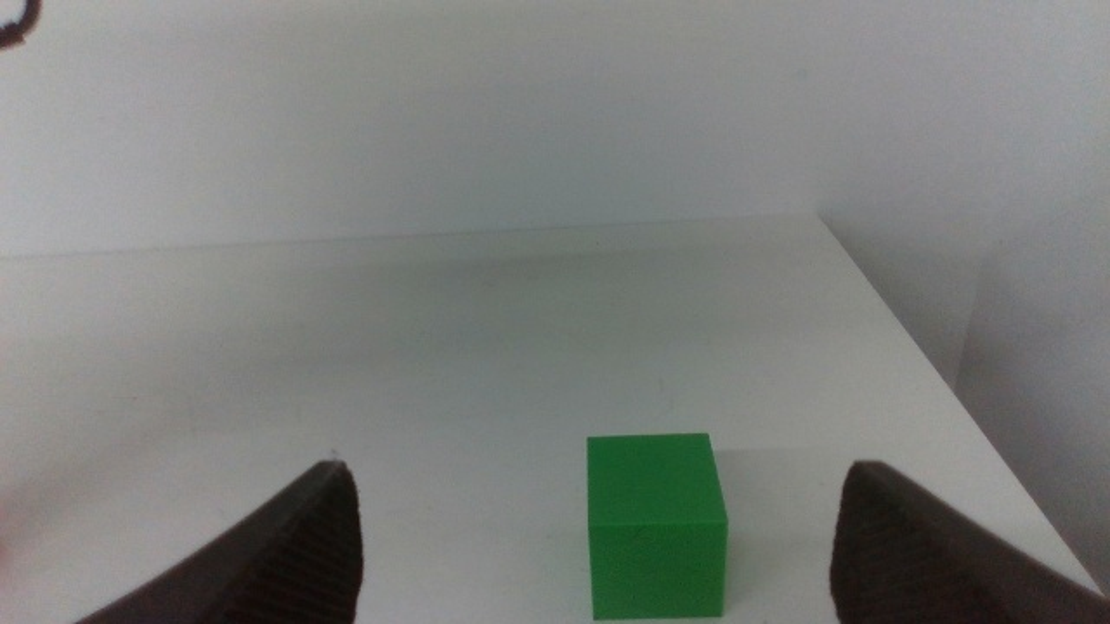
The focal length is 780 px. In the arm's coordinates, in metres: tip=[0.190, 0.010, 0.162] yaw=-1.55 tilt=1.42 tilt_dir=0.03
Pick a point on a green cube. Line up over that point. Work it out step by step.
Green cube: at (654, 519)
Where the gripper would land: below the picture
Error right in the picture ≈ 0.027 m
Error up in the picture ≈ 0.126 m
Picture right, in the arm's axes = (cos(yaw), sin(yaw)) = (cos(-1.55), sin(-1.55)) = (0.021, -1.000)
Picture up, in the arm's axes = (-sin(yaw), cos(yaw)) = (1.000, 0.021)
Move = error right × picture right + error up × picture up = 0.027 × (0.021, -1.000) + 0.126 × (1.000, 0.021) = (0.127, -0.024) m
Target = tip + move = (0.190, 0.010) + (0.127, -0.024) = (0.317, -0.014) m
Length of the move = √(0.127² + (-0.024)²) = 0.129 m
Lined up before moving (within 0.02 m)? 0.129 ≥ 0.02, so no
